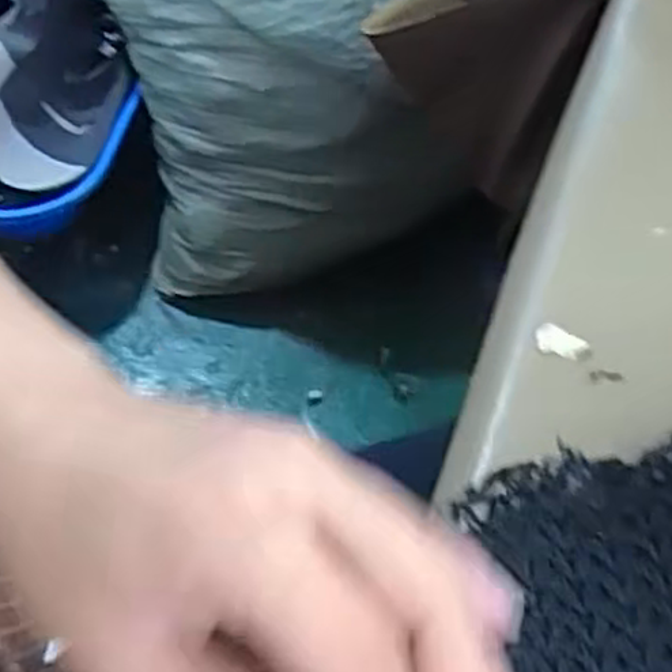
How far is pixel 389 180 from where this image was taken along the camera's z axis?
1.045 metres

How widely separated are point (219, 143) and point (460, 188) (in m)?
0.286

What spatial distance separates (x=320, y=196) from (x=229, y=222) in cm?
13.3

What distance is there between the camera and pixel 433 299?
1163 millimetres

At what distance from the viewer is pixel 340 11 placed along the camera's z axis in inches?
37.05

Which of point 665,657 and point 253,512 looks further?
point 665,657

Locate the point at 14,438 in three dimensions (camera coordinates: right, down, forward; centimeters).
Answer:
(-7.8, 2.4, 22.6)

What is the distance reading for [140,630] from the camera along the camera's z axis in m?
0.207

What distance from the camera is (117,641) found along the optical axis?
208 mm

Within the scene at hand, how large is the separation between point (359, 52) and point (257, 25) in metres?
0.112

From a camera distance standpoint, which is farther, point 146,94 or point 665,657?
point 146,94

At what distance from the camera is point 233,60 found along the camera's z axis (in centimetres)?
99.5

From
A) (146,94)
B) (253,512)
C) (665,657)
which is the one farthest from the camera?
(146,94)

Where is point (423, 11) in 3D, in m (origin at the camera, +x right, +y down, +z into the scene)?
(0.070, -0.262, 0.742)

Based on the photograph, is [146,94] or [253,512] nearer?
[253,512]

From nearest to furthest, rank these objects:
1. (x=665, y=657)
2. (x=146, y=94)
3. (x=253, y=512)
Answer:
(x=253, y=512) < (x=665, y=657) < (x=146, y=94)

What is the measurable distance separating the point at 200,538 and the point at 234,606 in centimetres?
1.5

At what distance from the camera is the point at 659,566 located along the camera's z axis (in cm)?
30.3

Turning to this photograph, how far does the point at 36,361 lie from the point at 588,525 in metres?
0.177

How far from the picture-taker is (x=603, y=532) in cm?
30.7

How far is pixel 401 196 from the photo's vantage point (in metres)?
1.065

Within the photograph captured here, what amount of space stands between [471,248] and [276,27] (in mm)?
341

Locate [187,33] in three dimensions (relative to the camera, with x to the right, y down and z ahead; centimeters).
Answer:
(-16.4, -33.3, 100.3)
